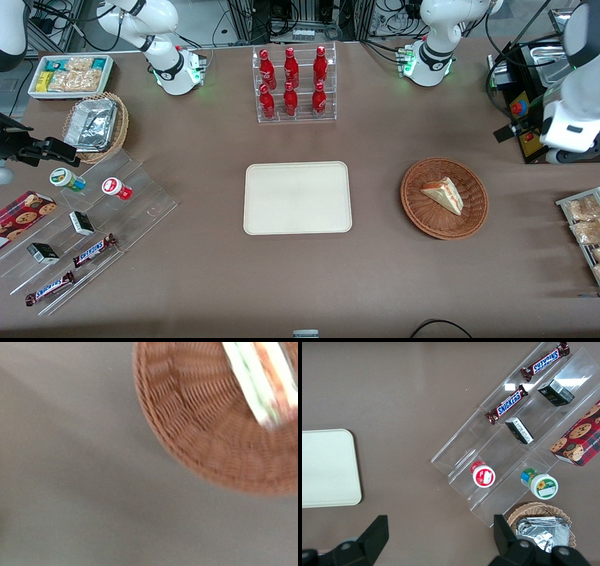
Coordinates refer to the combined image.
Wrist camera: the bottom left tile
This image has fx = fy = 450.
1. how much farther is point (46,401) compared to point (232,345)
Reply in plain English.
Estimated 14.6 cm.
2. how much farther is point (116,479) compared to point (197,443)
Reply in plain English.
Estimated 8.2 cm.
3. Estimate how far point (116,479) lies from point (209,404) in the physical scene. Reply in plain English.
roughly 17.1 cm
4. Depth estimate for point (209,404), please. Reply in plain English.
Estimated at 54.2 cm.
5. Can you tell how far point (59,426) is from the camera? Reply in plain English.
Close to 61.8 cm.
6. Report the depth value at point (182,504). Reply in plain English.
I'd estimate 61.1 cm.
